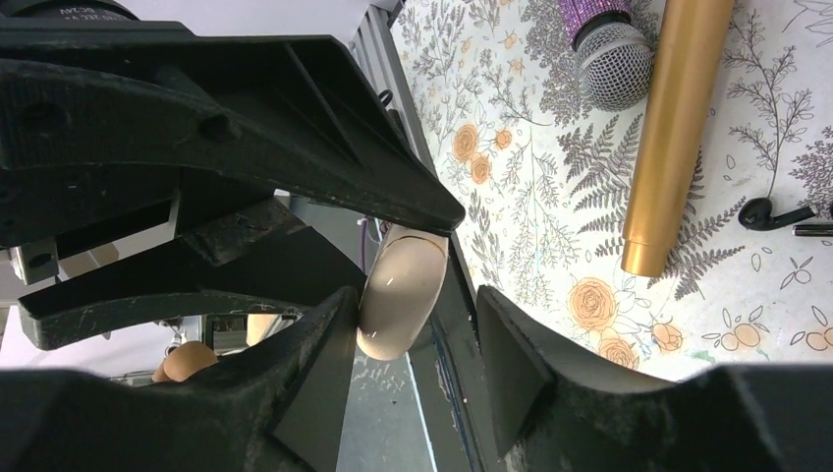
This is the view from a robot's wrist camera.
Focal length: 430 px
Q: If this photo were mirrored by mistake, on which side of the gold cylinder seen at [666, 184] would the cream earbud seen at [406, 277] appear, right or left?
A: right
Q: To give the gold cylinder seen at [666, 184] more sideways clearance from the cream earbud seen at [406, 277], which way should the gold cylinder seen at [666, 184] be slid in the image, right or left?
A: right
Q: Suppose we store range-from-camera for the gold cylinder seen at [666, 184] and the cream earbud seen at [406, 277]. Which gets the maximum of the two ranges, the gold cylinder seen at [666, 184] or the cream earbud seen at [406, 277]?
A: the gold cylinder
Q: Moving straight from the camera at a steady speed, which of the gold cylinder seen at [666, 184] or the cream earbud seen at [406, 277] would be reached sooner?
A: the cream earbud
